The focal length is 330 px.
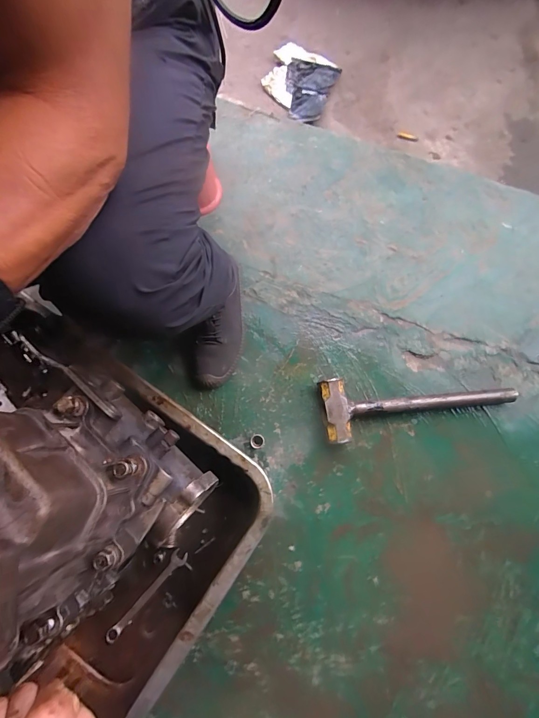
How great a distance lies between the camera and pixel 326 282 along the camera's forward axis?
66.7cm

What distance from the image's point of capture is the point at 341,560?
1.859 ft

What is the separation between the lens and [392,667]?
0.52 m

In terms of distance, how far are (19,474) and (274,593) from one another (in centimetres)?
50.1

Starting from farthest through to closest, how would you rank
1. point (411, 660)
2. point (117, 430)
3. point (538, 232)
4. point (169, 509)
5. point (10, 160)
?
point (538, 232)
point (411, 660)
point (117, 430)
point (169, 509)
point (10, 160)

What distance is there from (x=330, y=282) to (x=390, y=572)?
53.2 centimetres

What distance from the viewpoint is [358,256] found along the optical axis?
679 mm

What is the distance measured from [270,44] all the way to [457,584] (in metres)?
1.31

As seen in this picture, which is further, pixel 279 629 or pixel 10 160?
pixel 279 629

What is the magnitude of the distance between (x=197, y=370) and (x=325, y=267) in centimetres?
32.9

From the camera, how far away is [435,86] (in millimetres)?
1040

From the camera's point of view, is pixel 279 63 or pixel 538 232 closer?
pixel 538 232

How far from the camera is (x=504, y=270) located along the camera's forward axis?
0.66m

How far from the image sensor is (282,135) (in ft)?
2.46

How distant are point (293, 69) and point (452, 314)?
76.5 centimetres

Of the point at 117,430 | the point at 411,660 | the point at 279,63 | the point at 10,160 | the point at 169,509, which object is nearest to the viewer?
the point at 10,160

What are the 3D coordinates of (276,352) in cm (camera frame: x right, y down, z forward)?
(1.4, -1.3, 64.1)

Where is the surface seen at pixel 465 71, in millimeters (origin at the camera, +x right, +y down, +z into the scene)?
(613, -898, 1034)

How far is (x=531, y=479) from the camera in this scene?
0.60 meters

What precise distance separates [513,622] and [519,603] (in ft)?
0.10

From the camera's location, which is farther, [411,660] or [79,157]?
[411,660]

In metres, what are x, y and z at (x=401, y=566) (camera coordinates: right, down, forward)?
(0.224, 0.353, 0.562)

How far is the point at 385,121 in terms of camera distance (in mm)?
938
